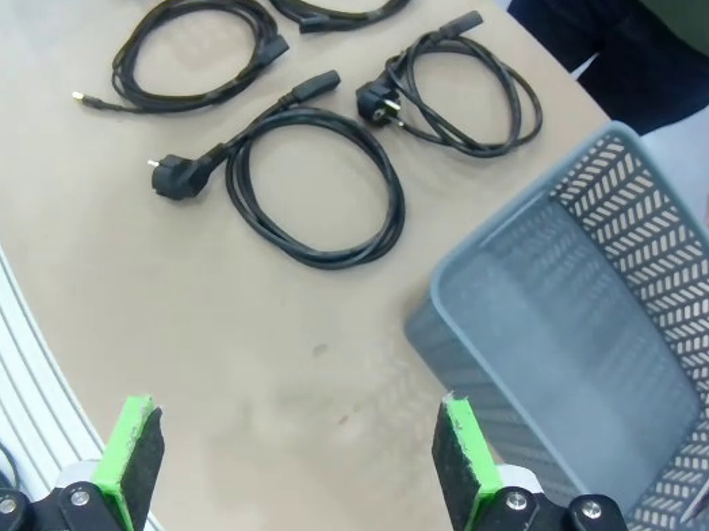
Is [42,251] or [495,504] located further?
[42,251]

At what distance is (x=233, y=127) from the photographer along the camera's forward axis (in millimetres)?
431

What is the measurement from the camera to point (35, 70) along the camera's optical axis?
43.0 cm

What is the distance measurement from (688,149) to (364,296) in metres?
1.769

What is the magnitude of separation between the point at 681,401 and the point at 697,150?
1.633m

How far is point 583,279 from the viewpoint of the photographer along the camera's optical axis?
0.424 metres

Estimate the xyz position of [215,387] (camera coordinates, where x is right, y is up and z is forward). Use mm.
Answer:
(-108, -95, 367)

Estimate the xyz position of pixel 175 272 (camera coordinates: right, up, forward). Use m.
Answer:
(-0.148, -0.005, 0.389)

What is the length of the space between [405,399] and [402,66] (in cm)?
31.5

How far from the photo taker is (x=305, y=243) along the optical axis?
0.407 meters

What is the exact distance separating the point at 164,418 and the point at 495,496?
324 millimetres

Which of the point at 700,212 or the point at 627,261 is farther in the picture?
the point at 700,212

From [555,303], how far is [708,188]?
5.330 feet

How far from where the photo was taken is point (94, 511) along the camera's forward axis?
0.085m

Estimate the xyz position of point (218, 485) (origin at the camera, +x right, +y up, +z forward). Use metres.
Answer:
(-0.105, -0.170, 0.345)

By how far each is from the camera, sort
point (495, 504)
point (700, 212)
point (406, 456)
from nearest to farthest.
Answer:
1. point (495, 504)
2. point (406, 456)
3. point (700, 212)

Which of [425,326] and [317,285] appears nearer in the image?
[425,326]

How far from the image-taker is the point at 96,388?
0.354 metres

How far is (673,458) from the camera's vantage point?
38.0cm

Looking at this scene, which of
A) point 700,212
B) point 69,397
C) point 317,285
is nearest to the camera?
point 317,285

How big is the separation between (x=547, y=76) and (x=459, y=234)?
230 millimetres

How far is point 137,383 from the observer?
0.360 metres

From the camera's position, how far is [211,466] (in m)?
0.349
